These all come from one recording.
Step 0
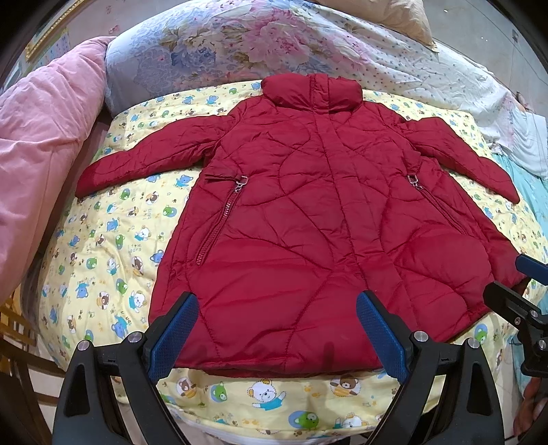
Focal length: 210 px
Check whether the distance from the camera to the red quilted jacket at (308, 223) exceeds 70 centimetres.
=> nope
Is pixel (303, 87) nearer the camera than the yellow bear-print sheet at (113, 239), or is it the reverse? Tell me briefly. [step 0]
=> The yellow bear-print sheet at (113, 239) is nearer the lens.
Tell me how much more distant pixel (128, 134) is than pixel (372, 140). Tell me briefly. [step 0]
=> About 10.3 centimetres.
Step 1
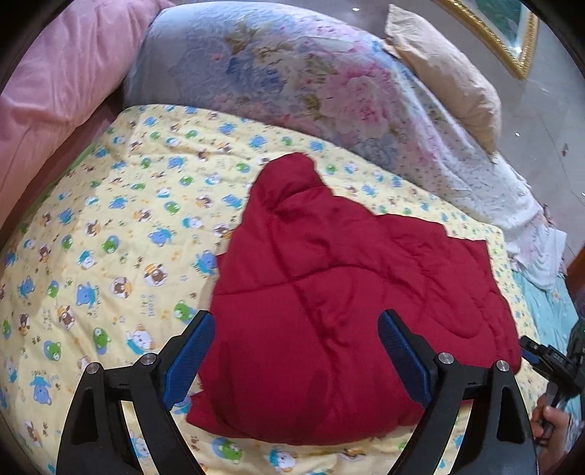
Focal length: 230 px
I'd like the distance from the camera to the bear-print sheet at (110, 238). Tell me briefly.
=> The bear-print sheet at (110, 238) sits about 24.2 centimetres away.
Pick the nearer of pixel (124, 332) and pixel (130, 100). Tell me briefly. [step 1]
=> That would be pixel (124, 332).
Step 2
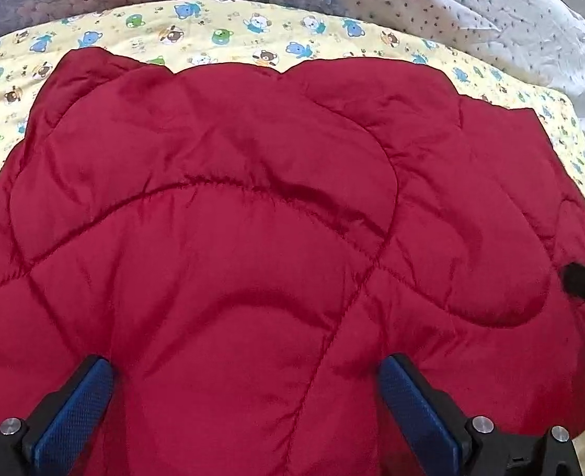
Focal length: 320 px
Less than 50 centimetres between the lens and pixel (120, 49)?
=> yep
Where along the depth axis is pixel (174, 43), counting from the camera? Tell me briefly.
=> Somewhere near 32.4 centimetres.
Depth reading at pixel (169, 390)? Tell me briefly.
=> About 9.1 centimetres from the camera.
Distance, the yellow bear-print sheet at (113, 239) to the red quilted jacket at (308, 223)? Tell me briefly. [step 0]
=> Roughly 36.7 centimetres.
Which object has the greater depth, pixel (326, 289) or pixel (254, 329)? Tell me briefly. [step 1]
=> Looks like pixel (326, 289).
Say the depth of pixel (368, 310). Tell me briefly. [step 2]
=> Close to 11.0 centimetres.
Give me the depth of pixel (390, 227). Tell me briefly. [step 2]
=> Around 12.7 centimetres.
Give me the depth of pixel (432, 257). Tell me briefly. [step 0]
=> 23.9 centimetres.
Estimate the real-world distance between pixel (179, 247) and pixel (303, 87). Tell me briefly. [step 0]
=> My estimate is 53.4 centimetres.
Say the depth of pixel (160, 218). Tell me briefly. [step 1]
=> The depth is 29.9 centimetres.
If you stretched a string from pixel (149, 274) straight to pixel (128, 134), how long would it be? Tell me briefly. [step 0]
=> Roughly 55.5 centimetres.
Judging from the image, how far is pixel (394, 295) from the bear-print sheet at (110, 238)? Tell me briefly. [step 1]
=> Roughly 37.9 centimetres.
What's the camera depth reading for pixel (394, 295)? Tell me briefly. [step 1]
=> It's 23.1 centimetres away.
